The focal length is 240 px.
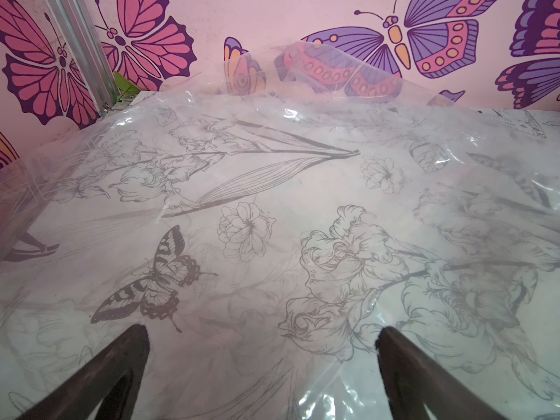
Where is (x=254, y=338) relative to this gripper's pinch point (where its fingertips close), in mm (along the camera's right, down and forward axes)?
(-11, 36, 70)

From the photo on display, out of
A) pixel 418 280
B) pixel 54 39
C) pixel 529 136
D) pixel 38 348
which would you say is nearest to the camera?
pixel 38 348

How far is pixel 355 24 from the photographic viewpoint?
1.120 ft

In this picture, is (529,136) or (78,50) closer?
(78,50)

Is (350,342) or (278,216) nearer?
(350,342)

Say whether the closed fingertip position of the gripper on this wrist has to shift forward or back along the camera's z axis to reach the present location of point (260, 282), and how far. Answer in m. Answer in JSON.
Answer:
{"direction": "forward", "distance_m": 0.094}

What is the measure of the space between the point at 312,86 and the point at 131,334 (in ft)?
1.30

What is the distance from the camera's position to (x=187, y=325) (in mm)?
166

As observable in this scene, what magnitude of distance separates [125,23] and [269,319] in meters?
0.42

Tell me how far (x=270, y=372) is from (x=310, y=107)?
0.33 m

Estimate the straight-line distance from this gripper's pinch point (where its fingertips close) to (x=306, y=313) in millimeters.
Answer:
91

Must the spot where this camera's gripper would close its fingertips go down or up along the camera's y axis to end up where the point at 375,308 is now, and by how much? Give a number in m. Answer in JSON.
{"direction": "down", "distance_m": 0.021}

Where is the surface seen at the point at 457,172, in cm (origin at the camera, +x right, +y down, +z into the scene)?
(20.9, -4.2, 29.5)

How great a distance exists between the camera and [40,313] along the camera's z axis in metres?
0.16

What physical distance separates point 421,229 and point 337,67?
0.885 ft

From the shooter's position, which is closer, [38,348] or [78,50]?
[38,348]

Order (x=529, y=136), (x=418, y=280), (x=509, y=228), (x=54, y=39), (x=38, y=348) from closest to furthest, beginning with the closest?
(x=38, y=348) < (x=418, y=280) < (x=509, y=228) < (x=54, y=39) < (x=529, y=136)

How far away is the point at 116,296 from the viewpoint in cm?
17.4

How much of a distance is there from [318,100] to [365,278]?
288 mm

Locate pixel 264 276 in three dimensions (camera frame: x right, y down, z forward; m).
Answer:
(-0.014, 0.051, 0.193)

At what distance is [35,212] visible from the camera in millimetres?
214

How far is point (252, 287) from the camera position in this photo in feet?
0.61

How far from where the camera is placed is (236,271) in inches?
7.64

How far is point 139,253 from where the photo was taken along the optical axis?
196 millimetres

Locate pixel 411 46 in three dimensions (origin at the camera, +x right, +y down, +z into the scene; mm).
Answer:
(195, -230, 363)

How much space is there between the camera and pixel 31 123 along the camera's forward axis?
28.0 centimetres

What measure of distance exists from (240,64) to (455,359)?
41.2cm
